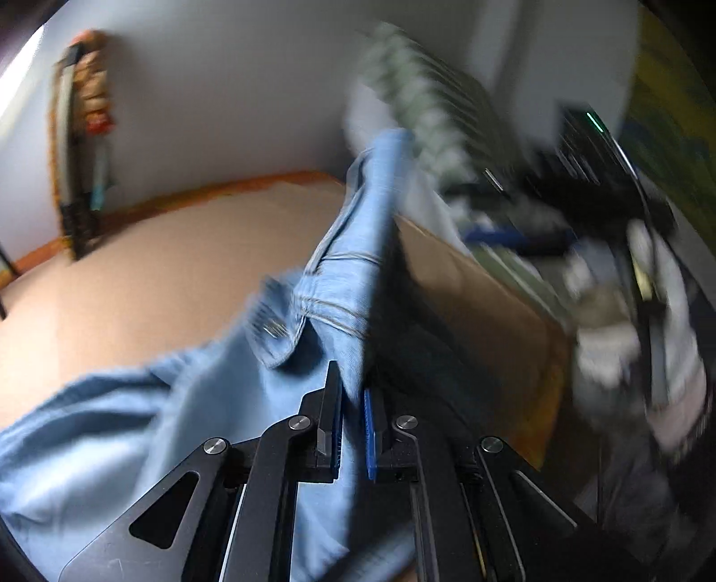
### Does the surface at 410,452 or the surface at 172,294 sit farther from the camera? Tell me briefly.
The surface at 172,294 is further.

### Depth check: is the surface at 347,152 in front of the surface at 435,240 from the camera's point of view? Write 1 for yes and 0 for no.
0

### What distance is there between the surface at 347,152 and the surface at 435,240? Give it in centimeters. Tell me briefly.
Best guess: 33.0 cm.

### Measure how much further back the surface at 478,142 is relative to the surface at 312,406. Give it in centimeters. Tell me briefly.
It's 40.2 cm deeper.

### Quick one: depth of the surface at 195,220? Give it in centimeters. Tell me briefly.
Around 35.6 cm.

